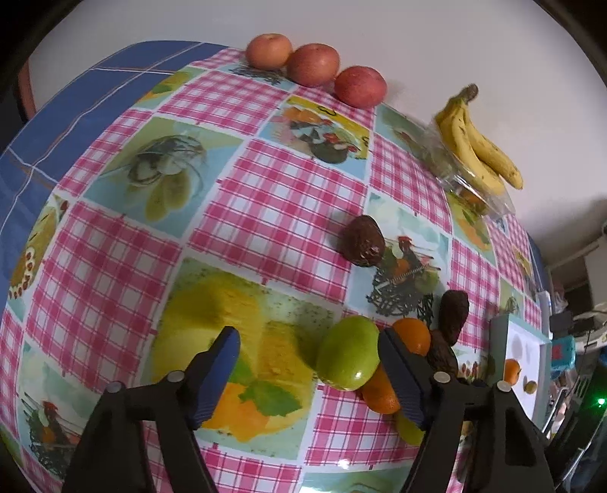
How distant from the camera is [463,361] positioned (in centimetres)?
19.1

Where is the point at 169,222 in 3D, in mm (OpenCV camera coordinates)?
(-98, -31, 143)

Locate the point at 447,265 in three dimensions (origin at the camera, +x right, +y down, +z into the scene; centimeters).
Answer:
(15.4, -0.1, 22.2)

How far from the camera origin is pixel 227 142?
0.594 ft

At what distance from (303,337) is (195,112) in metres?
0.237

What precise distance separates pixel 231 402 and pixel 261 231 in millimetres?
119

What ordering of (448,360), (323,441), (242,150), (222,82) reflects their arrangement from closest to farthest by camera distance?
(323,441) → (448,360) → (242,150) → (222,82)

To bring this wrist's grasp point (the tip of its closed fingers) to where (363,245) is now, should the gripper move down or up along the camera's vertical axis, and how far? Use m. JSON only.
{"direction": "up", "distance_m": 0.049}

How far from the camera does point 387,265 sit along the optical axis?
19.4cm

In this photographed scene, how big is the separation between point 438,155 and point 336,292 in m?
0.239

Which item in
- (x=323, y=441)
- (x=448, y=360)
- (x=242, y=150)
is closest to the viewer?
(x=323, y=441)

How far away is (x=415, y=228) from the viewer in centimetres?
21.9

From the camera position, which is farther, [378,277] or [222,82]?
[222,82]

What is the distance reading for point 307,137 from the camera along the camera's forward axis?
211 mm

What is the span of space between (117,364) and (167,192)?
12.9 centimetres

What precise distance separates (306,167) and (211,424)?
21.5 centimetres

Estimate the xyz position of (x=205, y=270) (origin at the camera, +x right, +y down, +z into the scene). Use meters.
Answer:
(-0.067, 0.003, 0.143)

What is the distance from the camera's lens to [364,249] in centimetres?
15.8

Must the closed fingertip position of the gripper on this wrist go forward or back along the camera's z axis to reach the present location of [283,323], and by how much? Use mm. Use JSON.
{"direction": "forward", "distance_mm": 18}

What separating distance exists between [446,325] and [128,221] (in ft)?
0.902

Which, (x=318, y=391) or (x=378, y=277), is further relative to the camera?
(x=378, y=277)

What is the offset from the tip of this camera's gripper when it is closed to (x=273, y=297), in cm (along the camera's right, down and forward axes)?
(-2.2, -1.4, 2.2)

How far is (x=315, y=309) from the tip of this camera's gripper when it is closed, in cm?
3.0

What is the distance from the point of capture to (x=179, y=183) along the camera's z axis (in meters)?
0.155

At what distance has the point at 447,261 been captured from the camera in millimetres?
223

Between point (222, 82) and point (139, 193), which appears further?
point (222, 82)

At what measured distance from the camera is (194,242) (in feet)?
0.478
